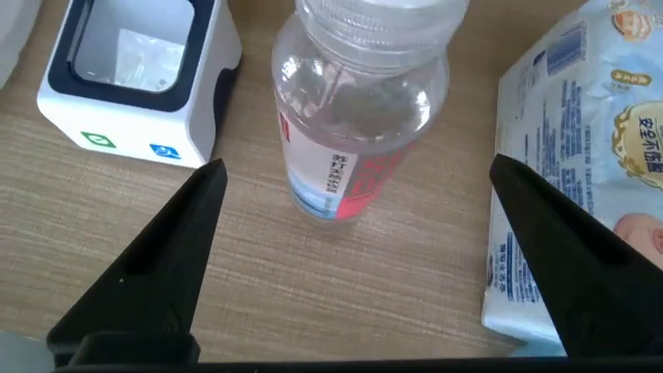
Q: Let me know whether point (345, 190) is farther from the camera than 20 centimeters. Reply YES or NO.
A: NO.
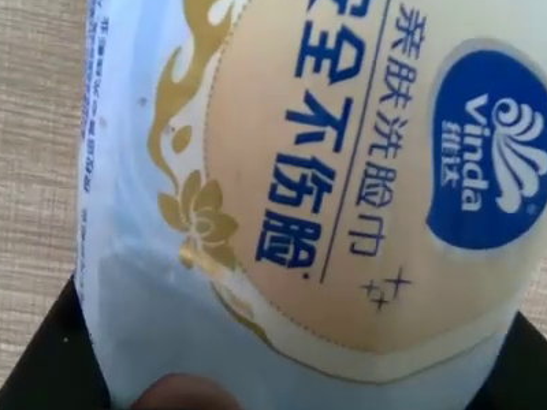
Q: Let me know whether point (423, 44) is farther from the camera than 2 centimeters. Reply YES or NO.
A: YES.
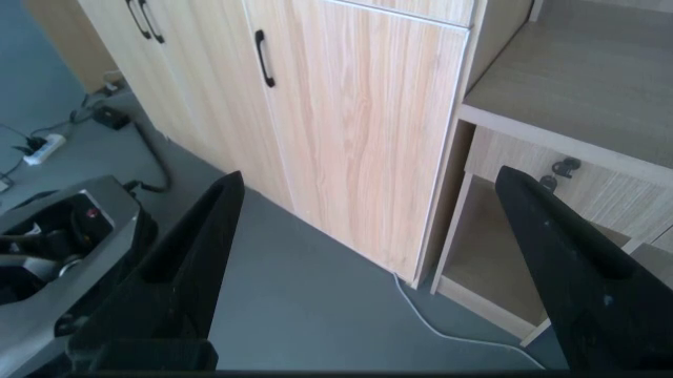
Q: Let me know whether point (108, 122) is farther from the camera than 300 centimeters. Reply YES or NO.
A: NO.
